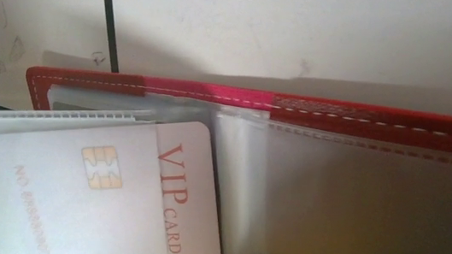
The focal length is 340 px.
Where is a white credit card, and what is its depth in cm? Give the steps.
Location: (110, 205)
Opposite edges: (14, 245), (218, 231)
Apparent span = sqrt((218 - 14)^2 + (245 - 231)^2) = 204 px
True span: about 5.3 cm
Depth = focal length * true span / apparent span = 340 * 5.3 / 204 = 8.8 cm
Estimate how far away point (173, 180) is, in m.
0.082
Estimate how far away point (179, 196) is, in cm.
8.4
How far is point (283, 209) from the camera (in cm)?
8.1
